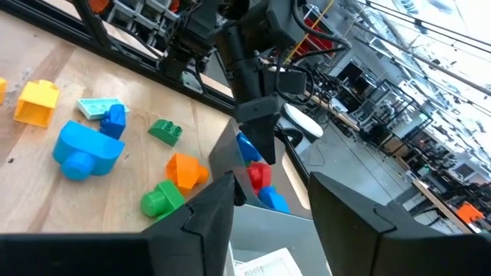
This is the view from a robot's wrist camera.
The span of the green brick at (167, 131) from edge to edge is 4.5 cm.
The scene depth at the green brick at (167, 131) is 39.9 cm.
